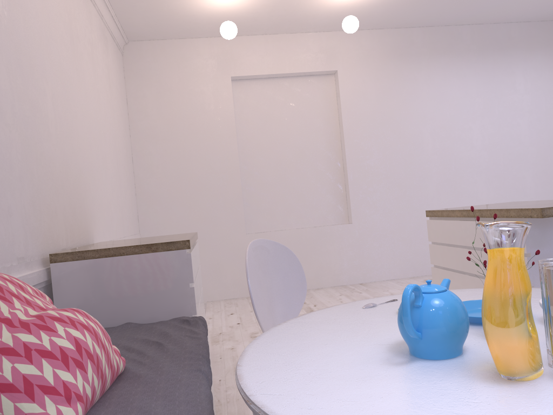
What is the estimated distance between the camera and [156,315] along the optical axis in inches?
90.8

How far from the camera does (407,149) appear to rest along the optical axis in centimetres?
563

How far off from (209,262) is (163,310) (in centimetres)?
301

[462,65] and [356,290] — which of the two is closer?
[356,290]

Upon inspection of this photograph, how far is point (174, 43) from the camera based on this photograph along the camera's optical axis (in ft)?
17.4

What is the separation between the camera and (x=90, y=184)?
10.9ft

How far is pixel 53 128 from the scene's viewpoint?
263 cm

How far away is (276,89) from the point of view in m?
5.58

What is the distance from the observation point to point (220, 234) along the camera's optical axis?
533cm

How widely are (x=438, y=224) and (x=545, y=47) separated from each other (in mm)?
4135

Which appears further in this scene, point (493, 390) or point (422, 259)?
point (422, 259)

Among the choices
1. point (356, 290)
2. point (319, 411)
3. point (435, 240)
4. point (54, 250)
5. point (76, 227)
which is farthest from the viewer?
point (356, 290)

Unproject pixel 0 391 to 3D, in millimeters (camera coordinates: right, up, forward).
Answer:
(-567, -377, 983)

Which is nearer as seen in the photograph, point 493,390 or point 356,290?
point 493,390

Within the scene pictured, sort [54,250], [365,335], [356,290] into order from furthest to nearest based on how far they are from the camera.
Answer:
1. [356,290]
2. [54,250]
3. [365,335]

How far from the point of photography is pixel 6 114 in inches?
79.6

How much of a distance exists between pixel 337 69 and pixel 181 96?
1.80m

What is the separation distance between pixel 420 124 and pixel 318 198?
148 cm

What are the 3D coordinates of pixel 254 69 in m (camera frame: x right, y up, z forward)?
(-0.25, 1.55, 5.41)

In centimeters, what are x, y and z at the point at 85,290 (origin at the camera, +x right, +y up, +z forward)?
(-91, -39, 227)

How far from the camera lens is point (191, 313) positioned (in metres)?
2.33

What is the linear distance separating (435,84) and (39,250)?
15.9ft

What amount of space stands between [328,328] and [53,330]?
2.20 ft
